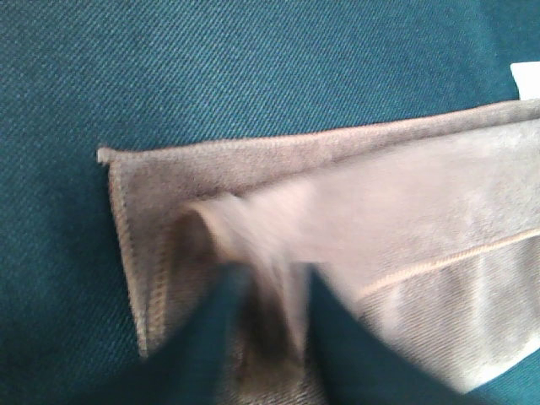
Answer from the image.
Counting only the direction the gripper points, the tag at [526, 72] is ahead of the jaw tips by 6.9 inches.
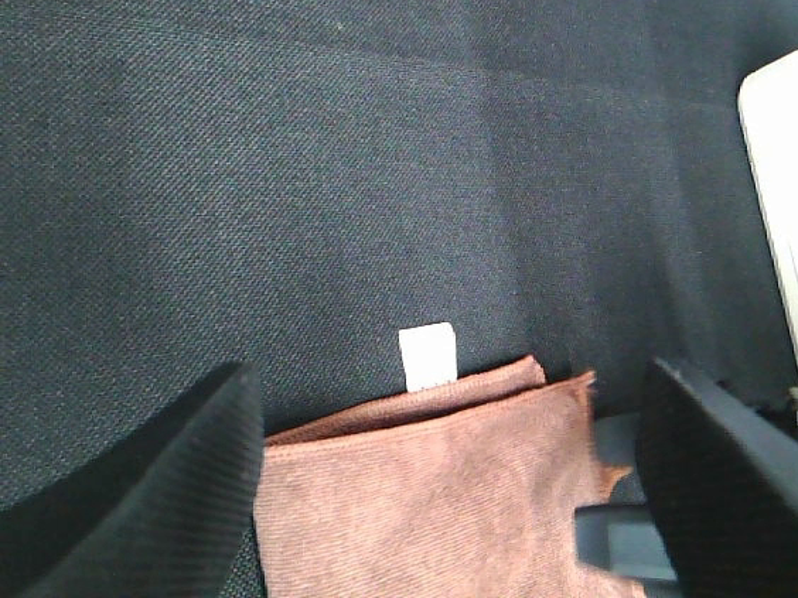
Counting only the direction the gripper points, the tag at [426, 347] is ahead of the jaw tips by 6.6 inches.
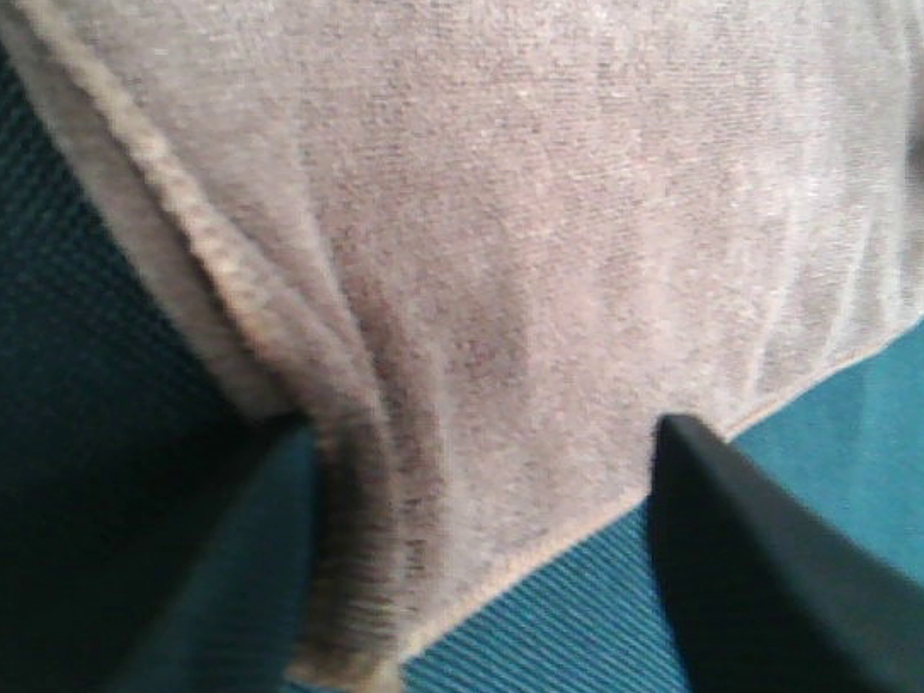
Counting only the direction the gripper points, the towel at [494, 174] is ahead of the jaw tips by 1.4 inches.
